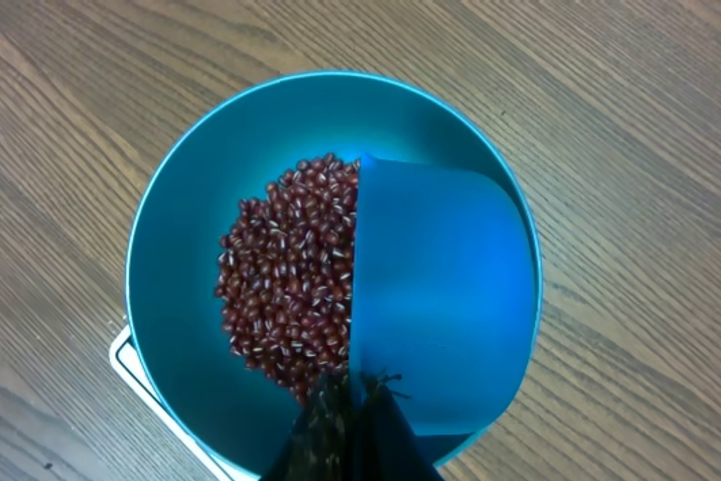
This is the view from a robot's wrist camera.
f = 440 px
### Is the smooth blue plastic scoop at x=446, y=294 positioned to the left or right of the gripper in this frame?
Right.

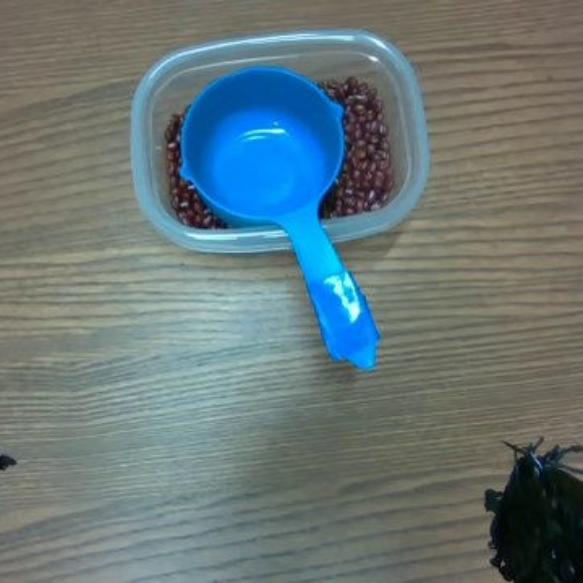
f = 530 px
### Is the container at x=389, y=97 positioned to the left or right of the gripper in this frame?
Right.

